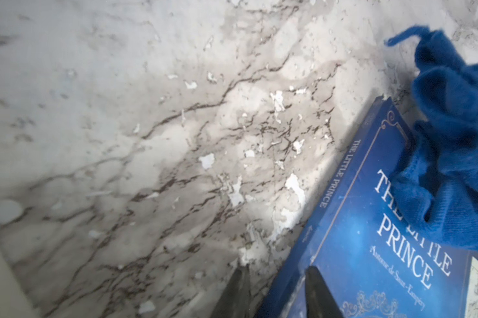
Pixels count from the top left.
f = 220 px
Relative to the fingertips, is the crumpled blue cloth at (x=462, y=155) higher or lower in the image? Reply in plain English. In the image, the crumpled blue cloth at (x=462, y=155) appears higher than the fingertips.
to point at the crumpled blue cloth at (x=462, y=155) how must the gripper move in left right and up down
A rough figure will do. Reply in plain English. Aiming the tool tip at the crumpled blue cloth at (x=462, y=155) without moving forward requires 11 cm to the right and 3 cm up.
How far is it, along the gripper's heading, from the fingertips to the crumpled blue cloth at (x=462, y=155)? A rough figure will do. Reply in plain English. Projected onto the approach axis, the distance from the fingertips to the crumpled blue cloth at (x=462, y=155) comes to 5 cm.
